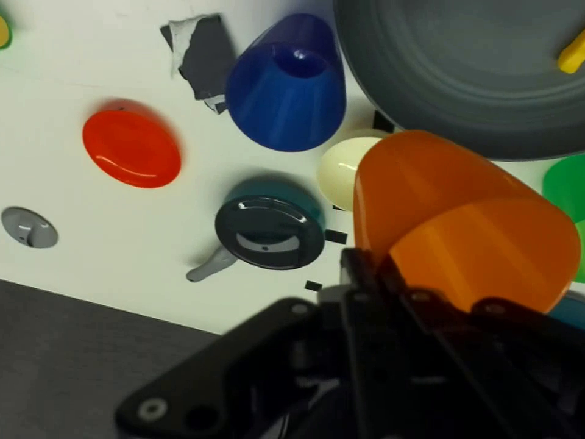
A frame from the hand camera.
the pan at column 270, row 225 → the red dish at column 131, row 146 length (cm): 15
the red dish breadth (cm): 10
